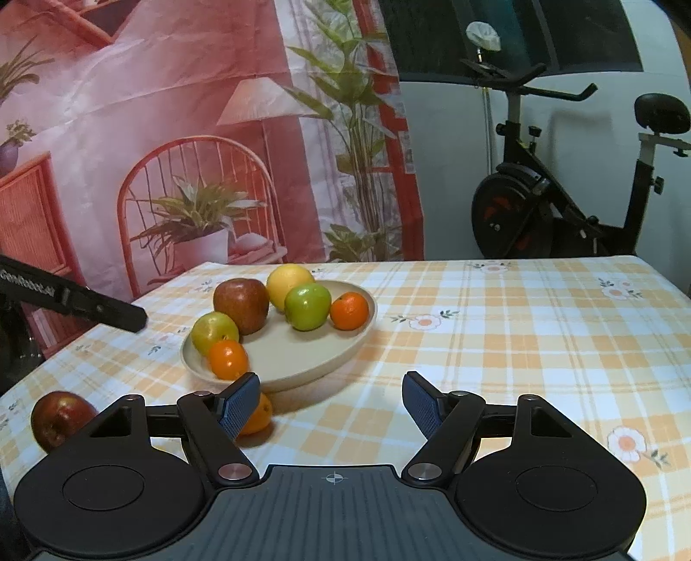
Judging from the image, how far is the red apple seen at (241, 298) from the plate seen at (286, 357)?
a) 7.9 centimetres b) 5.5 centimetres
a
Exceeds 2 centimetres in width: the small orange seen at (349, 312)?
a) Yes b) No
a
Work out how far the lemon seen at (289, 275) is from the camera's viewpoint.
a) 34.9 centimetres b) 16.4 centimetres
a
